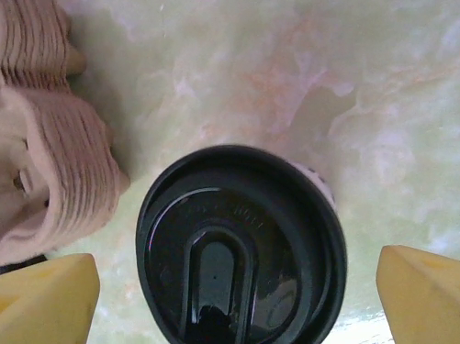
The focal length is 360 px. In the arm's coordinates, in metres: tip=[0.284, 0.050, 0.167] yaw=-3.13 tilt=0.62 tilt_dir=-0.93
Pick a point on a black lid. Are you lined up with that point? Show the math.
Black lid: at (241, 248)
Where the gripper would land if it went straight down: (272, 237)
Error right in the image ~ -0.011 m
Error up in the image ~ -0.004 m
Image right, in the arm's axes = (cos(yaw), sin(yaw)) = (cos(-3.13), sin(-3.13)) = (-1.000, -0.012)
Image up, in the arm's axes = (-sin(yaw), cos(yaw)) = (0.012, -1.000)
Move = error right * image right + error up * image up = -0.011 * (-1.000, -0.012) + (-0.004) * (0.012, -1.000) = (0.011, 0.004) m
New position = tip + move = (0.284, 0.050) + (0.011, 0.004) = (0.295, 0.054) m
Distance to move = sqrt(0.011**2 + 0.004**2) = 0.012 m
Lined up (within 0.02 m)? 0.012 < 0.02, so yes
